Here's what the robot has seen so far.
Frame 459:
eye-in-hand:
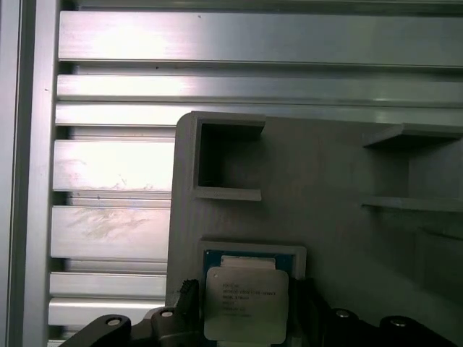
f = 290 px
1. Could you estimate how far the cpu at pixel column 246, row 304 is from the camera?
5.7 in or so.
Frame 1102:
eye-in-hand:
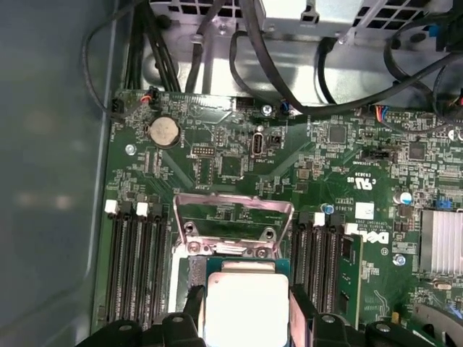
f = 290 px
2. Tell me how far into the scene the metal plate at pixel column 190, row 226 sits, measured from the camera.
The metal plate at pixel column 190, row 226 sits about 8.0 in away.
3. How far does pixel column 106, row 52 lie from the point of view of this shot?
It's roughly 7.6 in from the lens.
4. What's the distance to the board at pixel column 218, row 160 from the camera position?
I'd estimate 8.1 in.
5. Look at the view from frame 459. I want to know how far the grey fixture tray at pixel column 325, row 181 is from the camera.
It's 6.4 in away.
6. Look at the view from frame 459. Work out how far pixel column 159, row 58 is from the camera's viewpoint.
It's roughly 6.8 in from the lens.
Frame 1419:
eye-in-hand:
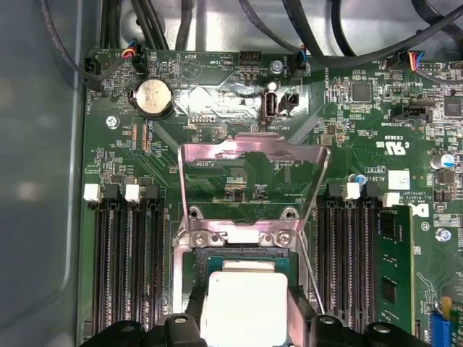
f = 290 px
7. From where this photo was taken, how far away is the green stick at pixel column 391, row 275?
It's roughly 5.8 in from the lens.
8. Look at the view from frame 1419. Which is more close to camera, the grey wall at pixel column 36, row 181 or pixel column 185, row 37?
The grey wall at pixel column 36, row 181 is closer to the camera.
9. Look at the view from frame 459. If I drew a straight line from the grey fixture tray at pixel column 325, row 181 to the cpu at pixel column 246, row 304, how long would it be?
Estimated: 3.1 in.
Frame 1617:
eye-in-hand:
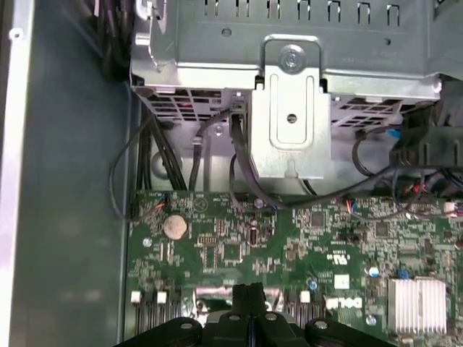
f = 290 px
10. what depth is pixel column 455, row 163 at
Estimated at 7.1 in.
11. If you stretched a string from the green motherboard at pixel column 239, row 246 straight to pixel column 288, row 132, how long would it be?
Around 4.7 in, point to point.
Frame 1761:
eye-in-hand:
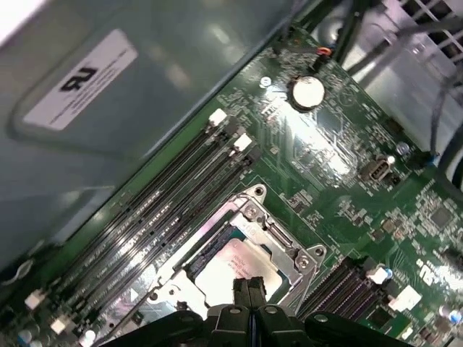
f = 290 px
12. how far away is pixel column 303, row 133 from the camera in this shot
It's roughly 7.3 in from the lens.
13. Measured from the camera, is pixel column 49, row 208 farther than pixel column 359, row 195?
no
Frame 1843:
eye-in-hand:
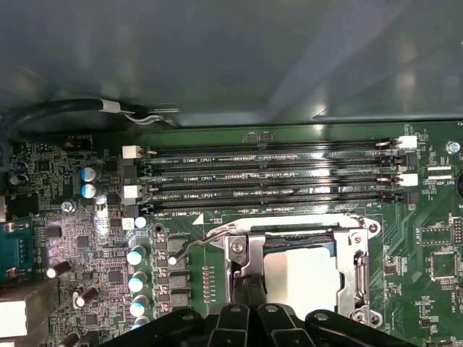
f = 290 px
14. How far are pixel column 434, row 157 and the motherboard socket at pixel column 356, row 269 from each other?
It's about 3.3 in.
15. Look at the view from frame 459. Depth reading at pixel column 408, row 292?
Looks like 6.4 in.
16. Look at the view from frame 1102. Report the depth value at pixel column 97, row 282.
7.8 in from the camera.
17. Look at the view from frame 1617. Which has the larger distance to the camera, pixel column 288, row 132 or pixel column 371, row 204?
That would be pixel column 371, row 204.
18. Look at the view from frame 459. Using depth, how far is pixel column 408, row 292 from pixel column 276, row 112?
Roughly 5.1 in.
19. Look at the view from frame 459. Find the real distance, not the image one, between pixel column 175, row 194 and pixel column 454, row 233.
I'd say 6.4 in.
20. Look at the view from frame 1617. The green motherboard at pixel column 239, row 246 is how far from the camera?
About 9.7 in from the camera.
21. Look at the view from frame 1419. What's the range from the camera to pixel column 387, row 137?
Around 6.8 in.
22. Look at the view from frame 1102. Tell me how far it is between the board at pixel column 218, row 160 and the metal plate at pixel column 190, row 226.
That's roughly 2.0 in.
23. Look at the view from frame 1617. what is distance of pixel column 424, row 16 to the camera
7.0 in from the camera.
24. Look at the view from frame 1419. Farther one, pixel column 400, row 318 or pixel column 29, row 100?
It would be pixel column 400, row 318.
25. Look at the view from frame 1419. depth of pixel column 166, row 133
The camera is 6.5 in from pixel column 166, row 133.
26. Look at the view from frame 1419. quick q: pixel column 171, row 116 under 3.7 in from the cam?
no
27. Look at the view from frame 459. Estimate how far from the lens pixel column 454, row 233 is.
The camera is 6.4 in from pixel column 454, row 233.
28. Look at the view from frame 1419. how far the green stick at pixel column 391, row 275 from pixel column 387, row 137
~3.1 in
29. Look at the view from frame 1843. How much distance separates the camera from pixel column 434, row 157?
It's 6.8 in away.
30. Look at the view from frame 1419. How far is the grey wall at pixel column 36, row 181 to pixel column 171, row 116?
I get 3.0 in.
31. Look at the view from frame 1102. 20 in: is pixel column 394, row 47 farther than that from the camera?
no
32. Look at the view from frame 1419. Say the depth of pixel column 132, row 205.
Close to 6.1 in.
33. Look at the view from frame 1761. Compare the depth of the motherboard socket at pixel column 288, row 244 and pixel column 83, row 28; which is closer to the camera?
Pixel column 83, row 28, I think.
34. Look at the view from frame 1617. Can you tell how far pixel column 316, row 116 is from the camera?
6.8 in from the camera.
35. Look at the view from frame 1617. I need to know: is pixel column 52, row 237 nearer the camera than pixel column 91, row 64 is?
yes
